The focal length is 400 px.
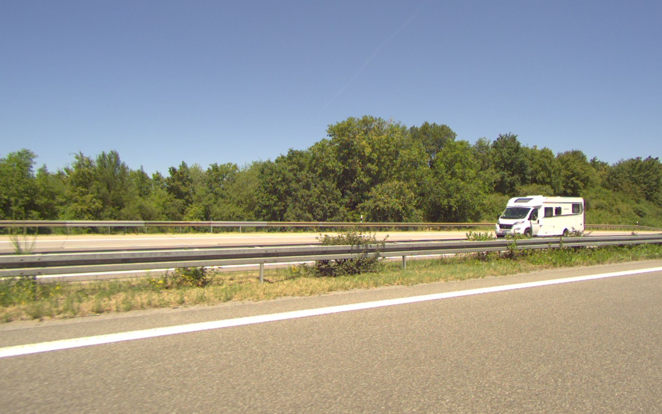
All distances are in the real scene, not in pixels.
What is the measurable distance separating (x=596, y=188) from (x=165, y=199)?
72299 millimetres

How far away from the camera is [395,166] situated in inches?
2074

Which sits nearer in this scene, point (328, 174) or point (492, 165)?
point (328, 174)

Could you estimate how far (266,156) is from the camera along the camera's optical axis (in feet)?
212

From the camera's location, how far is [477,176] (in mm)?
58394

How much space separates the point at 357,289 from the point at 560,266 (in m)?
7.24

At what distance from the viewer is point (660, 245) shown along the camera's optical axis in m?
17.2

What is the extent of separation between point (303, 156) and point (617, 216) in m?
49.1

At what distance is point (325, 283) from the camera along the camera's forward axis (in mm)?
7781

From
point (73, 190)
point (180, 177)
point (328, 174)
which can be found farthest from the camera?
point (180, 177)

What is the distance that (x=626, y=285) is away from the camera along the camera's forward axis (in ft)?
28.6

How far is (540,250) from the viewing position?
13336 millimetres

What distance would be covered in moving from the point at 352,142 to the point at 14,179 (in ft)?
141

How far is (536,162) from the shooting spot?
6072cm

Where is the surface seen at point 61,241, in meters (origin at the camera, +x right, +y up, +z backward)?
(-11.19, -1.37, -15.98)

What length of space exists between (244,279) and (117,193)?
56.5 metres

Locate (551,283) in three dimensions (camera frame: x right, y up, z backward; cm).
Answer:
(462, -154, -855)

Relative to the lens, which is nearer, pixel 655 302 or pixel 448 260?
pixel 655 302

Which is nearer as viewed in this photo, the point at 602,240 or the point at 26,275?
the point at 26,275

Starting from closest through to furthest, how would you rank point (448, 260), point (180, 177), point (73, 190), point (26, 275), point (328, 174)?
point (26, 275)
point (448, 260)
point (328, 174)
point (73, 190)
point (180, 177)

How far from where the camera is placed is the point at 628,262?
12608 mm

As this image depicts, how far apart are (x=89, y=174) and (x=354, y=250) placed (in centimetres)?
5937

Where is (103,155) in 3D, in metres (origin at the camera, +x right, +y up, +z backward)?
(-33.95, 7.36, -57.78)
